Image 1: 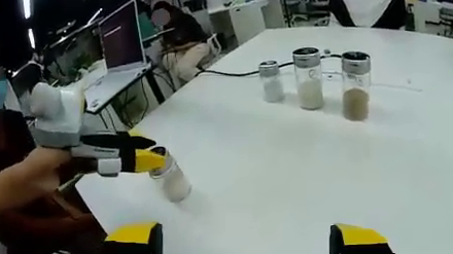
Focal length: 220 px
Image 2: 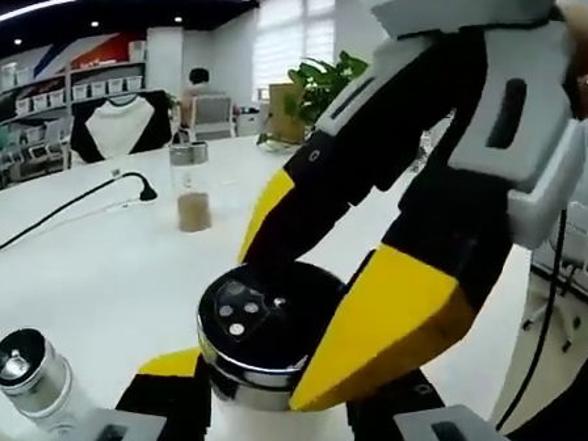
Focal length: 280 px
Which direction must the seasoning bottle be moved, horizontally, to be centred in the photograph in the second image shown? Right
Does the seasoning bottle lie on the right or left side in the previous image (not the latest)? Right
